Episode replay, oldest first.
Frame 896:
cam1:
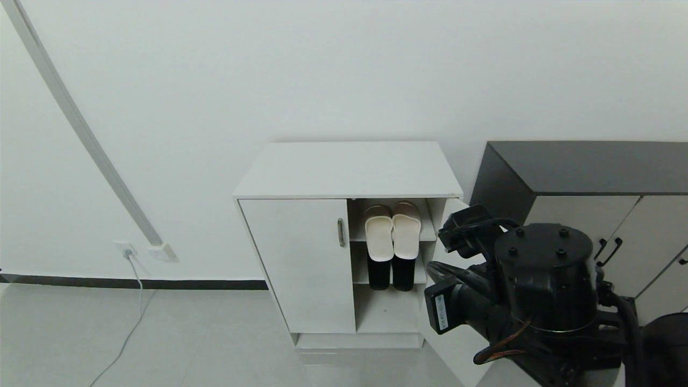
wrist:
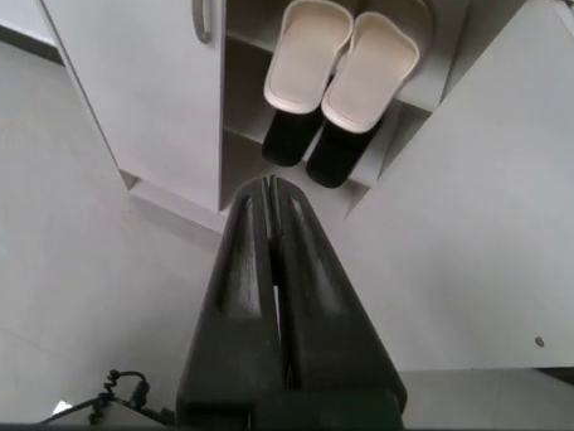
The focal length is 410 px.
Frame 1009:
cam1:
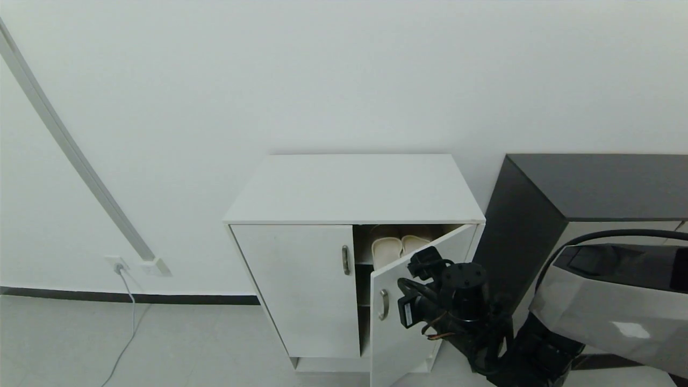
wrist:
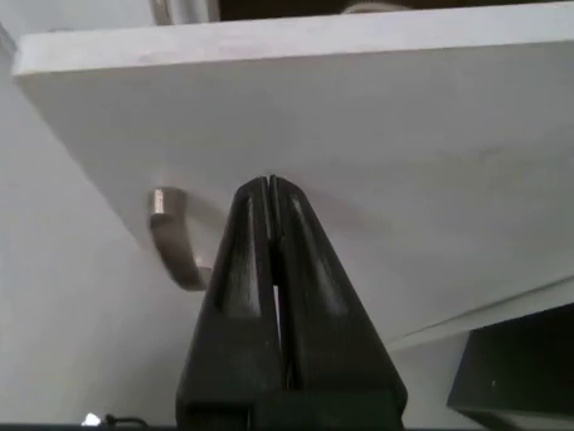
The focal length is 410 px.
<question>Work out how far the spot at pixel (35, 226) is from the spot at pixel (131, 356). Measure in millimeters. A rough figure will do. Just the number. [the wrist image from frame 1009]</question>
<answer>404</answer>
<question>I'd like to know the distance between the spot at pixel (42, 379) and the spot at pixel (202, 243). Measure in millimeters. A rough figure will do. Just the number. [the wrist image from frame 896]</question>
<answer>505</answer>
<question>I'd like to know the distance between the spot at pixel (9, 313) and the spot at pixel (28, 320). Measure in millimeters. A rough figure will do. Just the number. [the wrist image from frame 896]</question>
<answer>54</answer>
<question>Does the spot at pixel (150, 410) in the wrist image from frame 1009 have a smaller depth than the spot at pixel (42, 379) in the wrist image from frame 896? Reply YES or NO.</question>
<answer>YES</answer>
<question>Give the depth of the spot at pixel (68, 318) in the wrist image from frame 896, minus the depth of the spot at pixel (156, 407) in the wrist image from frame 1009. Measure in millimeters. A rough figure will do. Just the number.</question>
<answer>168</answer>
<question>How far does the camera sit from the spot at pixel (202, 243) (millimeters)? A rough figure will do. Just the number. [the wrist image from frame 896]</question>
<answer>1059</answer>
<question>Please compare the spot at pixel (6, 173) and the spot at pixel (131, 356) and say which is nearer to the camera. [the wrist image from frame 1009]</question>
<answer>spot at pixel (131, 356)</answer>
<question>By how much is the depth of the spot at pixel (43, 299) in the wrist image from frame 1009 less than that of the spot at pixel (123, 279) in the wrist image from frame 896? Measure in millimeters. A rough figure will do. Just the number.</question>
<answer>146</answer>
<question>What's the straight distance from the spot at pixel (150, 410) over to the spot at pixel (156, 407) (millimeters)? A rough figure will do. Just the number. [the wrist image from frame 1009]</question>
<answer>13</answer>
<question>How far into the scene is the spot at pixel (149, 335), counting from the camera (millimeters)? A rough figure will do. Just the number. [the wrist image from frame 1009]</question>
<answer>848</answer>
